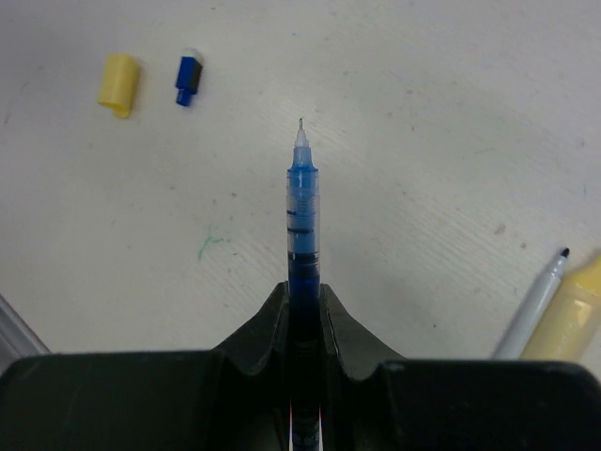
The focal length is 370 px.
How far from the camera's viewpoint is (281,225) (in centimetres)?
24.7

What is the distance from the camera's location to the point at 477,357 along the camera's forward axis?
21.0 centimetres

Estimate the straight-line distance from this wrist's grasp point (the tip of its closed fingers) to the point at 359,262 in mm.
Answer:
90

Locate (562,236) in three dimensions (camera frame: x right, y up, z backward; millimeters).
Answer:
(143, -3, -205)

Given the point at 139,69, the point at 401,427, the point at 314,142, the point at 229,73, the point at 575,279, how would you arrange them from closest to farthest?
1. the point at 401,427
2. the point at 575,279
3. the point at 314,142
4. the point at 229,73
5. the point at 139,69

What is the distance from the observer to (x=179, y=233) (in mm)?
266

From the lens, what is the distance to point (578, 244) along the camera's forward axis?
20.2 cm

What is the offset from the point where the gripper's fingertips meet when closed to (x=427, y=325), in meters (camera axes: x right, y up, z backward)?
(0.073, -0.038, -0.070)

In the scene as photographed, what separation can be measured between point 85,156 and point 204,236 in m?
0.127

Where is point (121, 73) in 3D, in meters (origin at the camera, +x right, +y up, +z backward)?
(-0.139, 0.117, -0.272)

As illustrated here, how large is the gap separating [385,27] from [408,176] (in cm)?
10.1

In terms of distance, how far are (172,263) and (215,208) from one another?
0.052 meters

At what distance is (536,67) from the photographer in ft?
0.707

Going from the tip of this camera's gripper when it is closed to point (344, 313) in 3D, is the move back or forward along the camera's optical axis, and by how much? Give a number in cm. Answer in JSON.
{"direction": "back", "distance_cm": 4.1}

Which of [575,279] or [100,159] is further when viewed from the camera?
[100,159]

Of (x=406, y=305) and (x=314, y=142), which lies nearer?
(x=406, y=305)

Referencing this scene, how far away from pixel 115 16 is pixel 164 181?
0.151 meters

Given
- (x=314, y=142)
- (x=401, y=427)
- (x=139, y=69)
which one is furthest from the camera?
(x=139, y=69)

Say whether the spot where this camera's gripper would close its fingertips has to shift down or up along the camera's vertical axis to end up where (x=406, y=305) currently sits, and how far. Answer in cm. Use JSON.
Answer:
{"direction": "down", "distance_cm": 2.7}

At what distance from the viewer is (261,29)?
26.4 centimetres

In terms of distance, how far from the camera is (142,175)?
0.914 feet

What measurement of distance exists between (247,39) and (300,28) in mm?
40

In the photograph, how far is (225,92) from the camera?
0.875 ft

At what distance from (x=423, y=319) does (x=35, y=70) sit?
37.3cm

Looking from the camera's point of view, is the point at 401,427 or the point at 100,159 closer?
the point at 401,427

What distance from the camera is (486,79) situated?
22.2cm

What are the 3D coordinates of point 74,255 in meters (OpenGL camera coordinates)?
(-0.184, -0.019, -0.288)
